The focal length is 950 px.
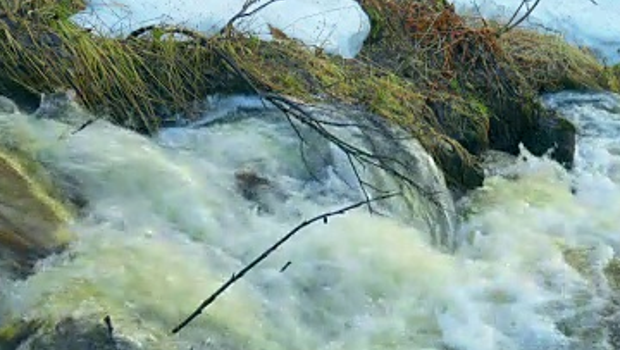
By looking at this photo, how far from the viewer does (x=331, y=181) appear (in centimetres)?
479

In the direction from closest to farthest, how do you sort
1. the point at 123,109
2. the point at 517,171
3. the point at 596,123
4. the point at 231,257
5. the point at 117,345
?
the point at 117,345 < the point at 231,257 < the point at 123,109 < the point at 517,171 < the point at 596,123

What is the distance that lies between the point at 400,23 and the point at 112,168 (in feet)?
9.61

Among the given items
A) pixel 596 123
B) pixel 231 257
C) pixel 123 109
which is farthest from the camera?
pixel 596 123

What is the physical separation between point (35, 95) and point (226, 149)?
38.1 inches

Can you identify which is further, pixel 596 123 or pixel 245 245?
pixel 596 123

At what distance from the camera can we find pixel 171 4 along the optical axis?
5529 mm

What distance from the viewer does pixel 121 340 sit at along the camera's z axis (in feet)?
10.2

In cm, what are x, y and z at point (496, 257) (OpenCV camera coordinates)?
(96, 43, 495)

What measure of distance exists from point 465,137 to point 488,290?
1.62 metres

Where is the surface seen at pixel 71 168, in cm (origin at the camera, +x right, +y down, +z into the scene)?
(-106, -3, 417)

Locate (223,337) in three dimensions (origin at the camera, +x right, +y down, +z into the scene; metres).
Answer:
(-0.32, 0.60, 3.51)

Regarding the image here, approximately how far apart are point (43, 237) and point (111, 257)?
0.27 metres

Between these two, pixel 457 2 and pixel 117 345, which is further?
pixel 457 2

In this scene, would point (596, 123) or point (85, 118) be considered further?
point (596, 123)

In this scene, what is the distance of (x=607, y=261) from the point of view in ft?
16.9

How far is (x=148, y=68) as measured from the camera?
195 inches

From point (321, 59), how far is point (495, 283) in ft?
5.96

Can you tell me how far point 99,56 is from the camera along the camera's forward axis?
4.77 m

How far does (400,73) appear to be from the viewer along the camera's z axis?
6.07m

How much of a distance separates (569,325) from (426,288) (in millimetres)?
677

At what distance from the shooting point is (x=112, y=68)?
4.80m

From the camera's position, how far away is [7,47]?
14.8 feet
